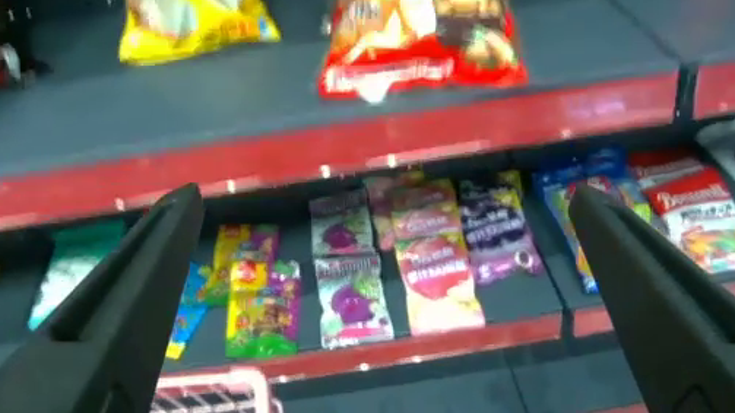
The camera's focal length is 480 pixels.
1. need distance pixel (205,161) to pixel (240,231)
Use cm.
47.8 cm
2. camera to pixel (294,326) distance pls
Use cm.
72.8 cm
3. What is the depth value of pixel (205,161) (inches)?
15.6 in
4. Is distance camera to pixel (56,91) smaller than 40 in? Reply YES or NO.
YES
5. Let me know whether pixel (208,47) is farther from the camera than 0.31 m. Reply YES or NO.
YES
